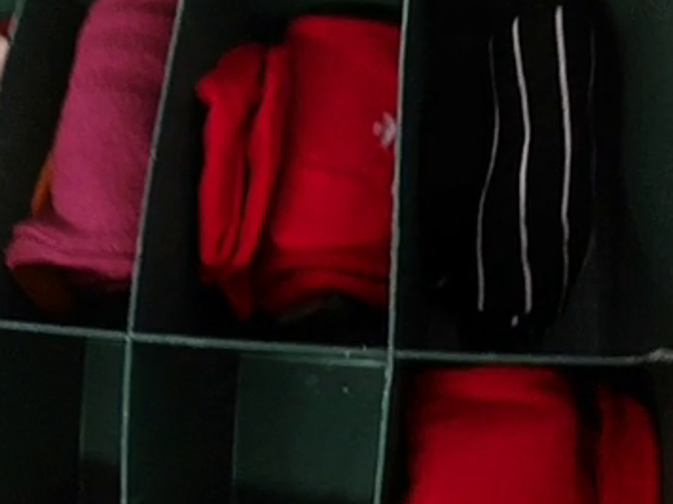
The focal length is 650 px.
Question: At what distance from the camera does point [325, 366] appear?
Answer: 19.4 cm

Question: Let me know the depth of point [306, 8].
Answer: 18.7 cm

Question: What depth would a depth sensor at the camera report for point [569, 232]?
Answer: 15.7 cm

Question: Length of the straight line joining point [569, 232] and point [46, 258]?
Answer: 13.8 cm

